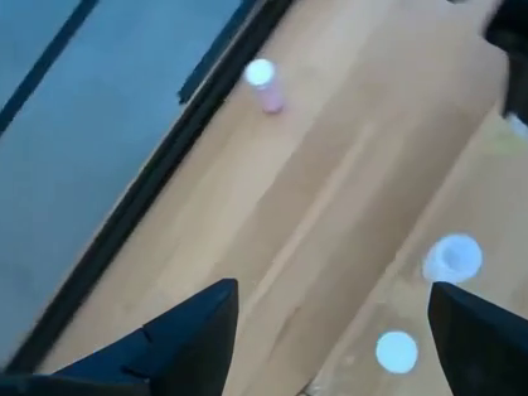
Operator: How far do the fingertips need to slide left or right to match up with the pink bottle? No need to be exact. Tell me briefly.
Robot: It comes to 5 cm left.
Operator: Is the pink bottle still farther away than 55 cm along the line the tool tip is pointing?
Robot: no
